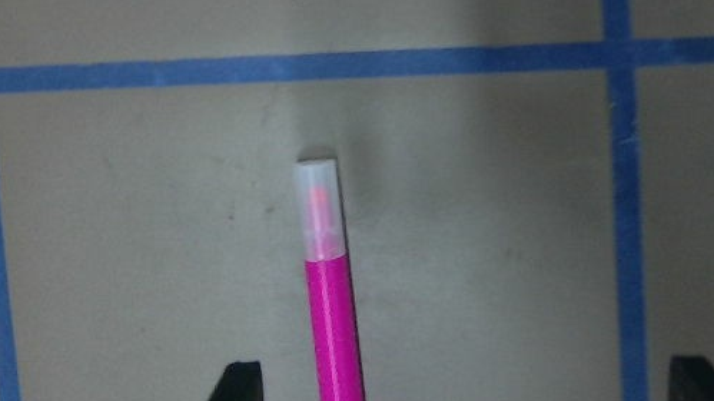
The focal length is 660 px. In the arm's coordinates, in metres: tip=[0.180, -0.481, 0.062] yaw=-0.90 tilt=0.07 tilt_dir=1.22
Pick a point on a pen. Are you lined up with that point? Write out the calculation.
Pen: pixel (335, 363)
Spot straight below the gripper: (454, 283)
Error right in the picture ≈ -0.043 m
Error up in the picture ≈ -0.027 m
Picture right, in the arm's axes = (cos(yaw), sin(yaw)) = (cos(-0.90), sin(-0.90)) = (0.622, -0.783)
Picture up, in the arm's axes = (-sin(yaw), cos(yaw)) = (0.783, 0.622)
Move = error right × picture right + error up × picture up = -0.043 × (0.622, -0.783) + (-0.027) × (0.783, 0.622) = (-0.048, 0.017) m
Goal = tip + move = (0.180, -0.481) + (-0.048, 0.017) = (0.132, -0.464) m
Length of the move = √((-0.048)² + 0.017²) = 0.051 m
Lined up (within 0.02 m)? 0.051 ≥ 0.02, so no
